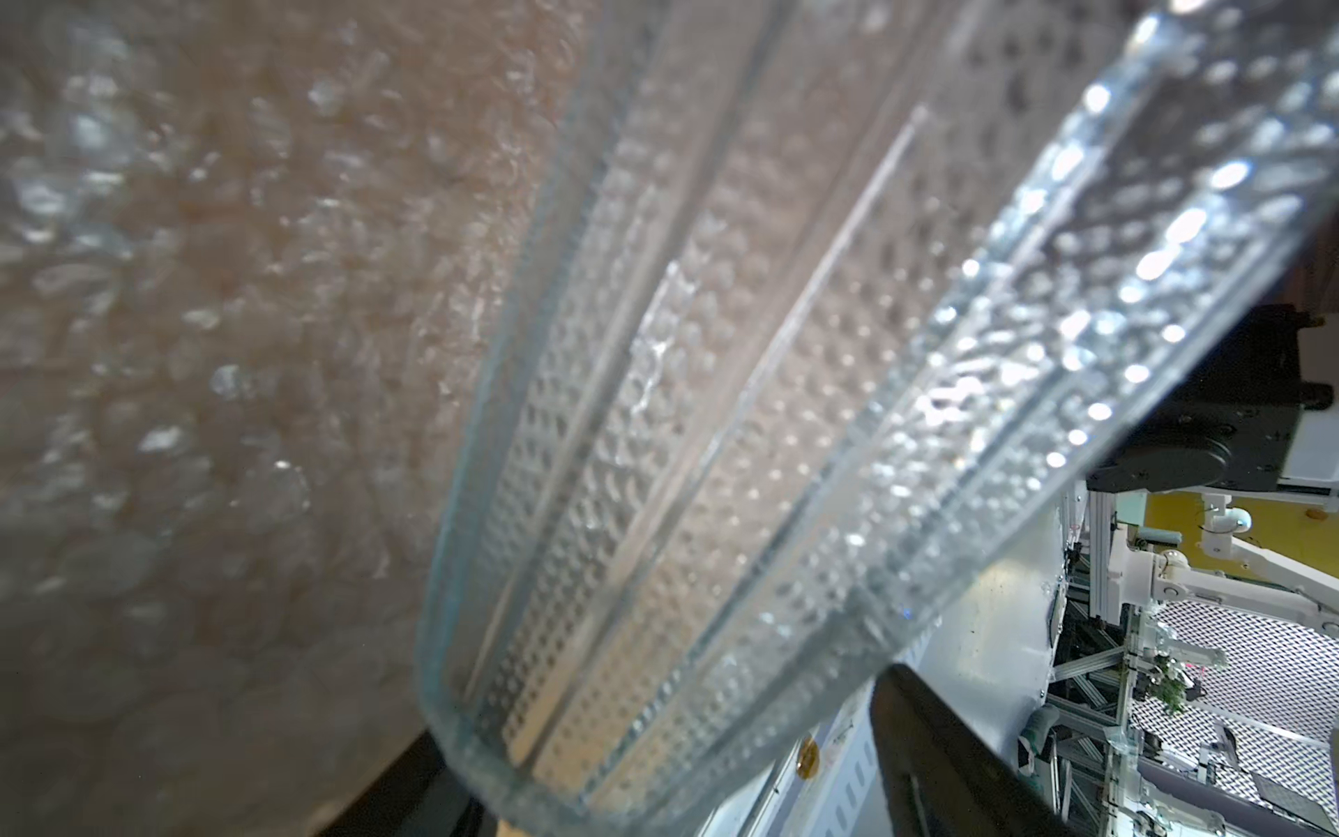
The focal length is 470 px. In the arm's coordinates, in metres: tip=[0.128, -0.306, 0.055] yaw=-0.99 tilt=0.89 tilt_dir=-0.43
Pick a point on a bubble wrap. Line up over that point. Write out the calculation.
Bubble wrap: at (272, 172)
Spot straight below the gripper: (563, 618)
Gap right in the picture ≈ -0.056 m
Gap up in the picture ≈ 0.090 m
Picture right, in the arm's axes = (cos(yaw), sin(yaw)) = (cos(-0.99), sin(-0.99)) = (0.549, -0.836)
Picture up, in the arm's axes = (-sin(yaw), cos(yaw)) = (0.836, 0.549)
Move = gap right · picture right + gap up · picture up = -0.056 · (0.549, -0.836) + 0.090 · (0.836, 0.549) = (0.044, 0.096) m
Target = tip + move = (0.128, -0.306) + (0.044, 0.096) = (0.172, -0.210) m
Length of the move = √(0.044² + 0.096²) = 0.106 m
Lined up before the move (within 0.02 m)? 0.106 ≥ 0.02, so no
